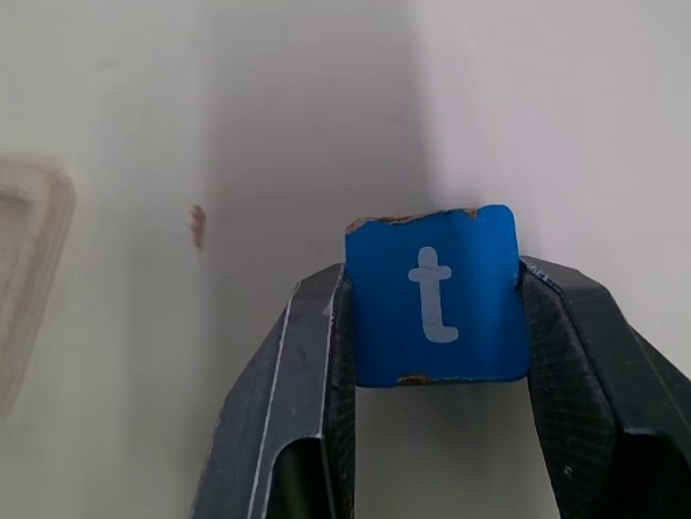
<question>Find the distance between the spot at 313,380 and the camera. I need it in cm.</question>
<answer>About 7 cm</answer>
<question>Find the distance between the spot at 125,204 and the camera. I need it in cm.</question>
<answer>About 13 cm</answer>
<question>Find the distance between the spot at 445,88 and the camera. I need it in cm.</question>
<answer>About 12 cm</answer>
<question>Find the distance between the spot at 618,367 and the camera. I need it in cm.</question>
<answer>About 6 cm</answer>
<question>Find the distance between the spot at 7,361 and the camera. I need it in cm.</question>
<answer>About 12 cm</answer>
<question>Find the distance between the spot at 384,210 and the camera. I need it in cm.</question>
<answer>About 12 cm</answer>
